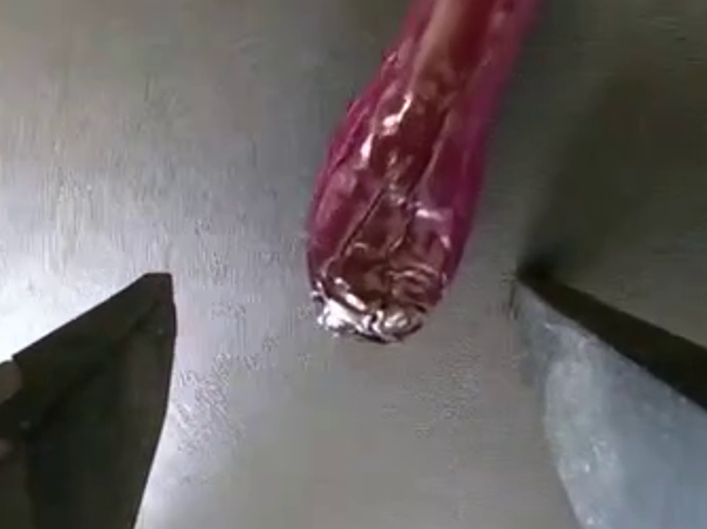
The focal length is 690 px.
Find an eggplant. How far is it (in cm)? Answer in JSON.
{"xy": [399, 178], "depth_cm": 8.3}
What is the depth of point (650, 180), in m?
0.09
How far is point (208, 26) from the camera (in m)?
0.09
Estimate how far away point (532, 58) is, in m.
0.09
